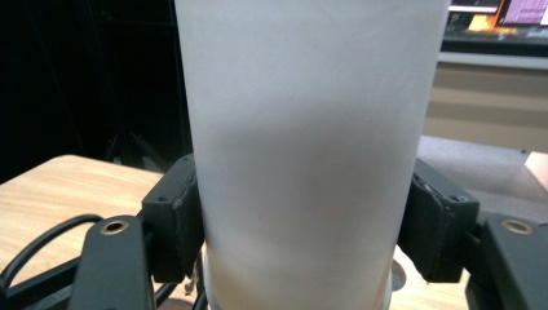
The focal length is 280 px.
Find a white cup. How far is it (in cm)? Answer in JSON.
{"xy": [304, 142], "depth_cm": 5.2}
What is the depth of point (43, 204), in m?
0.39
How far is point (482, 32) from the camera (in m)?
1.38
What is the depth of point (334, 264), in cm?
6.5
